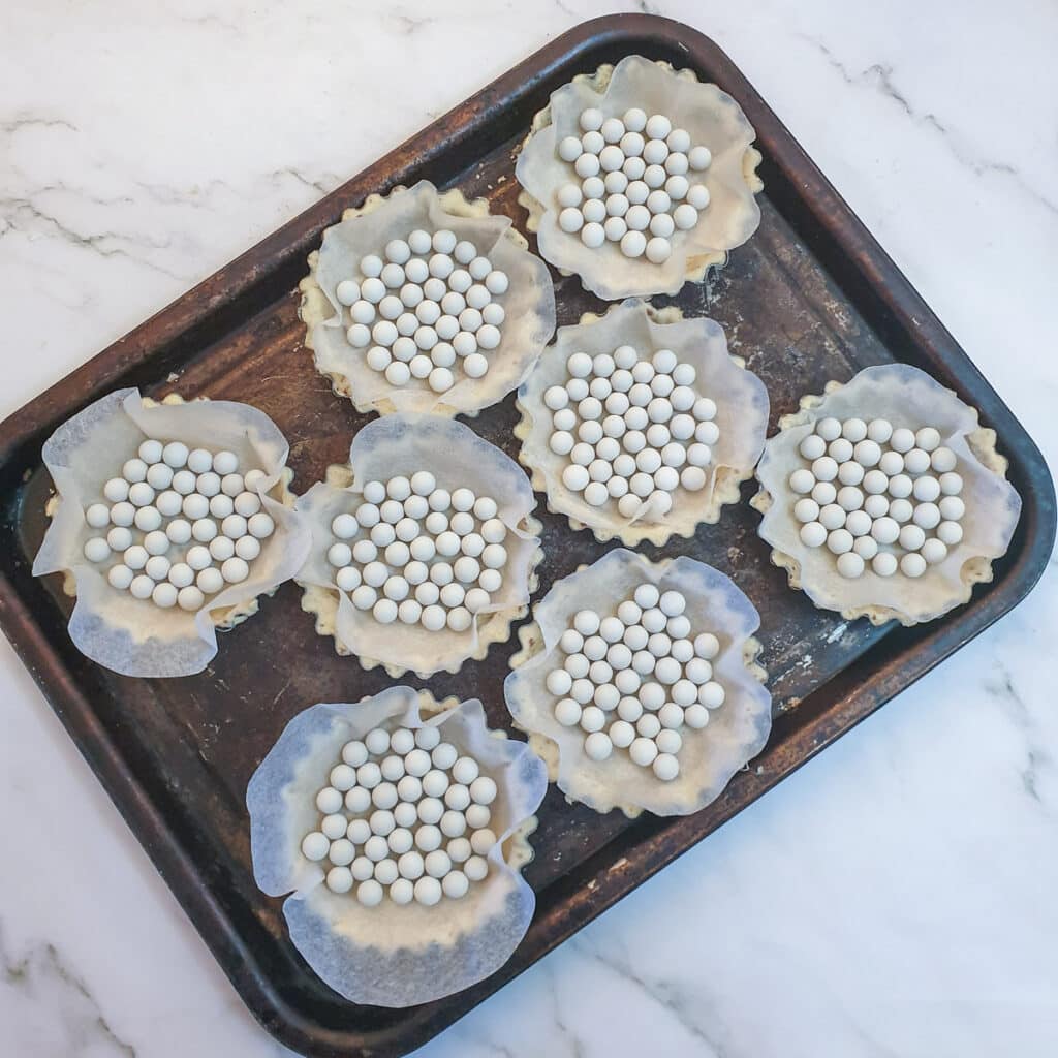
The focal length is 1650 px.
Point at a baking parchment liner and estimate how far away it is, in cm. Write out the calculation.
Position in the image: (390, 928)
Endpoints: (322, 706), (449, 992)
Span in pixels = √((449 - 322)² + (992 - 706)²) = 313 px
Real span ≈ 11.7 cm
Distance from the camera = focal length × real span / span in pixels = 1650 × 11.7 / 313 = 61.7 cm
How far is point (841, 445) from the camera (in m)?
0.65
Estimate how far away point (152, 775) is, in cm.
62.7
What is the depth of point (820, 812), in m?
0.66
